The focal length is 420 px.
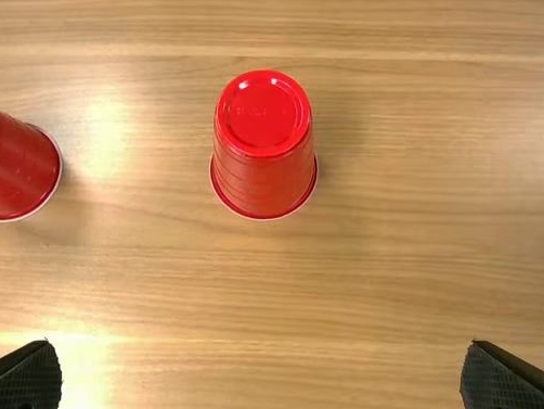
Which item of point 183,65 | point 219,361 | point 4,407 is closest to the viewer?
point 4,407

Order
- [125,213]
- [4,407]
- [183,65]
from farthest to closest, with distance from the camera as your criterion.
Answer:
[183,65]
[125,213]
[4,407]

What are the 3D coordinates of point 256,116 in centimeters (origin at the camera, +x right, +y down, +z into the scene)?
(-1.0, -5.7, 27.3)

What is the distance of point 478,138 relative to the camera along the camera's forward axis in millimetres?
392

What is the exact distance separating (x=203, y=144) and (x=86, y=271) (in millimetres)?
152

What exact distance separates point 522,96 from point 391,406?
0.307 m

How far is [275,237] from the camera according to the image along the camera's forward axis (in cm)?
36.7

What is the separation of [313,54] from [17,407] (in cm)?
39.0

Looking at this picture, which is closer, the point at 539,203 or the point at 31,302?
the point at 31,302

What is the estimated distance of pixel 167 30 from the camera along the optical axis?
415 millimetres

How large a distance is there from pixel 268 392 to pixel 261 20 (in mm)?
345

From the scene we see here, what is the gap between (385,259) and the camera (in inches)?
14.32

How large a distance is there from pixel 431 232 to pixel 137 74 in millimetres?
310

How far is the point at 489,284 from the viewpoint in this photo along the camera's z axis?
1.181 feet

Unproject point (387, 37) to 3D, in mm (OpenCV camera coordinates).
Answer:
(113, -163, 416)

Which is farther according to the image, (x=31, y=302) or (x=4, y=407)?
(x=31, y=302)

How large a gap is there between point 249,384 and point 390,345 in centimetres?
12.0

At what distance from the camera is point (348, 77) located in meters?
0.405

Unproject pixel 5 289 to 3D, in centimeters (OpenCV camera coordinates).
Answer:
(-23.0, 7.3, 35.2)

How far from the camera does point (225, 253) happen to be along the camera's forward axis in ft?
1.191

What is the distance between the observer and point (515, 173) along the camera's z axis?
384 mm

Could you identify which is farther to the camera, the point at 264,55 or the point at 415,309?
the point at 264,55

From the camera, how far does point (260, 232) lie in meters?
0.368
